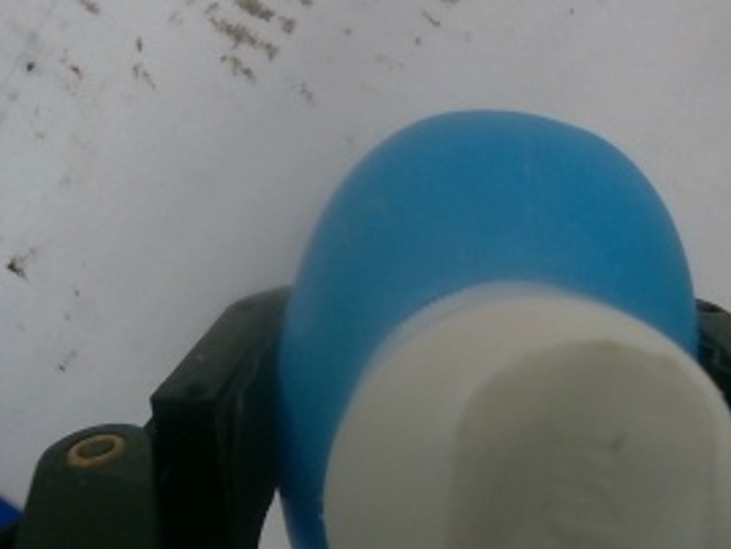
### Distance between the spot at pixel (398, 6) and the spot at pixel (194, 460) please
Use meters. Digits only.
0.193

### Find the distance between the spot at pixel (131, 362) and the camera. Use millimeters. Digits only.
242

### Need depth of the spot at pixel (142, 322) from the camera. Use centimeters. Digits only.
24.0

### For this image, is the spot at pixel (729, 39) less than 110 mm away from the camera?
no

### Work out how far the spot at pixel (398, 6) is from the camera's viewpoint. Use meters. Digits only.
0.220

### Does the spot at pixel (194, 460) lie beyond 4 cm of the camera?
yes

